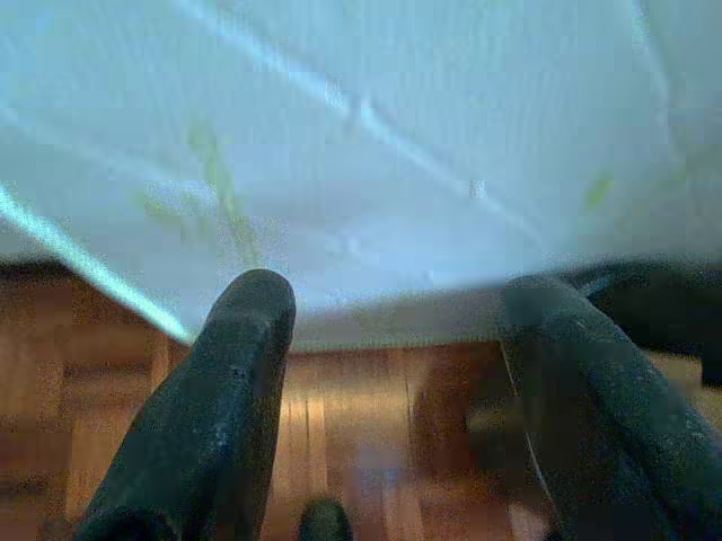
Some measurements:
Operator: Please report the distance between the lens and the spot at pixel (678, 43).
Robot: 18.1 centimeters.
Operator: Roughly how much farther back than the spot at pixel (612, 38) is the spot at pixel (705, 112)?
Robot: 5.2 centimeters.
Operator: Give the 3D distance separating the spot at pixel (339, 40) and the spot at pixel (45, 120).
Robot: 12.9 centimeters.
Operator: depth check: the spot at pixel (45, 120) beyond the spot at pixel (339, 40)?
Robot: Yes.
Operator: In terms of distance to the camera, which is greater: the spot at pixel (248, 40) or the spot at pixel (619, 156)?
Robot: The spot at pixel (619, 156).
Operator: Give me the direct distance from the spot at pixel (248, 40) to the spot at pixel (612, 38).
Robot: 13.7 centimeters.
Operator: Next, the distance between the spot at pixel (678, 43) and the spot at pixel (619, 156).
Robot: 8.7 centimeters.
